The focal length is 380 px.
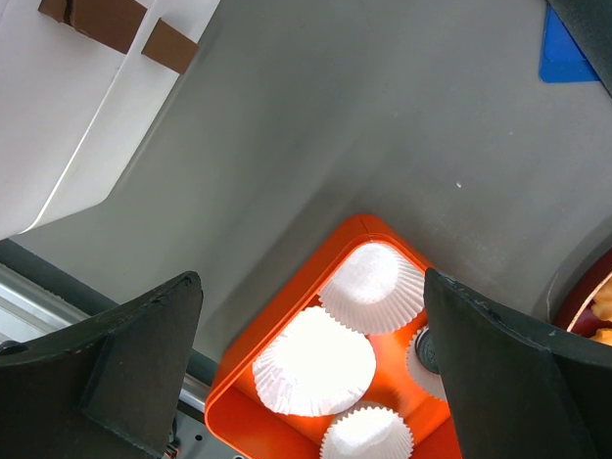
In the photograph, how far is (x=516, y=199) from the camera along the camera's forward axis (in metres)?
0.28

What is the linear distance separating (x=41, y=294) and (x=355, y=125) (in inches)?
11.08

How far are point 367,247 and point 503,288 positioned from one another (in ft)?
0.37

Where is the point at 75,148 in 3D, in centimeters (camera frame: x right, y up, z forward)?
(-11.8, 4.2, 19.5)

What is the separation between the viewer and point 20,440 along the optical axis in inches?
2.45

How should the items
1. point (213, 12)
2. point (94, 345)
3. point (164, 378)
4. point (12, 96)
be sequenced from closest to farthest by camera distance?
point (94, 345), point (164, 378), point (12, 96), point (213, 12)

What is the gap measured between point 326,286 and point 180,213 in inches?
4.70

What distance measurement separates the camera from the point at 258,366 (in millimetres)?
280

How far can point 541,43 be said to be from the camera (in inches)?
9.79

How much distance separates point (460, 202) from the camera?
0.909 ft

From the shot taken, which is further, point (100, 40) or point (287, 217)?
point (287, 217)

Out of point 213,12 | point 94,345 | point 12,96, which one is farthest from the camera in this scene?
point 213,12

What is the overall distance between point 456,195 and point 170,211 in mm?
209

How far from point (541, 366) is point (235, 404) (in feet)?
0.90

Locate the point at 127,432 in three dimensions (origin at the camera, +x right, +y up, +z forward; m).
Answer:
(-0.043, -0.049, 0.091)

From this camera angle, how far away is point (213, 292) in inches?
11.71

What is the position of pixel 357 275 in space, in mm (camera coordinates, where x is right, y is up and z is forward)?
(39, -35, 289)

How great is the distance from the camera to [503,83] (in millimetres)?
255

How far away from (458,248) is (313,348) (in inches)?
5.30

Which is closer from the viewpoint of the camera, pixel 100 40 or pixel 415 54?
pixel 100 40

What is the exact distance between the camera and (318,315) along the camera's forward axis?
0.920ft

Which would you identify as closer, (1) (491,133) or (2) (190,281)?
(2) (190,281)

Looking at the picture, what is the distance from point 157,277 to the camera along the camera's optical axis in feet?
0.97
